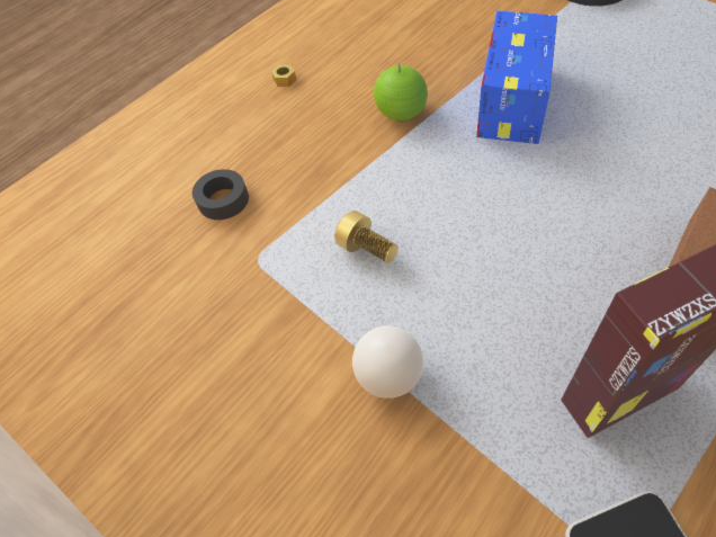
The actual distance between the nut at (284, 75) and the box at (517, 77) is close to twenty-nine centimetres.
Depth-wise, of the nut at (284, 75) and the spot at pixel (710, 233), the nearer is the spot at pixel (710, 233).
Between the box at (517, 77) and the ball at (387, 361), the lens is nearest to the ball.
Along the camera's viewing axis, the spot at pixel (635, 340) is thirty-one centimetres out.
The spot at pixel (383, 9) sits seventy-eight centimetres from the camera.
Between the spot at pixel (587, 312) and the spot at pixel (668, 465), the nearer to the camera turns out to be the spot at pixel (668, 465).
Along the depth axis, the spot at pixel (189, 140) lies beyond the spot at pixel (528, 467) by twenty-five centimetres.
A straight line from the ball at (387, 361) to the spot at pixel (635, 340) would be eighteen centimetres long.
